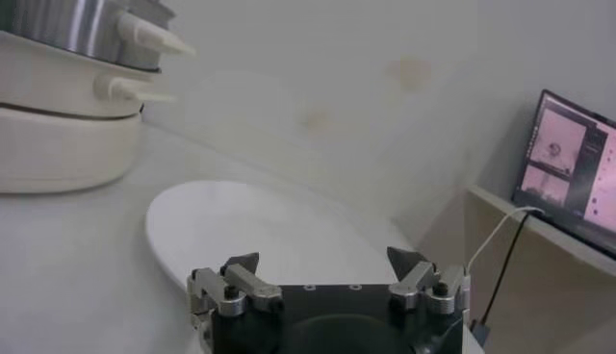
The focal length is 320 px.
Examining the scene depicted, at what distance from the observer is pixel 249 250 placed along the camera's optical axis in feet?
1.22

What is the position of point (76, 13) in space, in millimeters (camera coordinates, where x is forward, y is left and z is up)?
(270, 202, 146)

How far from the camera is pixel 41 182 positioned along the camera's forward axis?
0.30 m

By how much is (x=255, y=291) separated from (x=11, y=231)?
0.828 feet

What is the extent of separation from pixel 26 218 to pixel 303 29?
1.838ft

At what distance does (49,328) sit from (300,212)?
0.36 metres

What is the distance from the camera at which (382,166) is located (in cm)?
73.7

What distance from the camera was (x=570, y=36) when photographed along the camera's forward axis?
689mm

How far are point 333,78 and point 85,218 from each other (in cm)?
52.3

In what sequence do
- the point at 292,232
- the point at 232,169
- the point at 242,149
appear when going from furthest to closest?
the point at 242,149, the point at 232,169, the point at 292,232

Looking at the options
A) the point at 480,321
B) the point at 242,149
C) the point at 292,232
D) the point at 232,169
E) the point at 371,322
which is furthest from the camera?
the point at 242,149

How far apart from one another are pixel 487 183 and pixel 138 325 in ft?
2.57

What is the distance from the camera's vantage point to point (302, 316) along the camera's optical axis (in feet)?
0.47

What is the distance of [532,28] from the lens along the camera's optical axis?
0.68m

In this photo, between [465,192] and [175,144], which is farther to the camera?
[465,192]

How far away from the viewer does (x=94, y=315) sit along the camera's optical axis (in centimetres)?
22.2

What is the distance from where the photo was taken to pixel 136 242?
313 millimetres

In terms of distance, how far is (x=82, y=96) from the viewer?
11.79 inches

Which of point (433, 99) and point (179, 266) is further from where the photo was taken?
point (433, 99)

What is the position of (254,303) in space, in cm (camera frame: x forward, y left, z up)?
(15.0, 2.6, -5.7)

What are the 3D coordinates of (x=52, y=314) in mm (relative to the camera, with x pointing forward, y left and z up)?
(211, 174, -88)

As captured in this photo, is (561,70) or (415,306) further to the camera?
(561,70)

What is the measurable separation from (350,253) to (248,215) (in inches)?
6.26
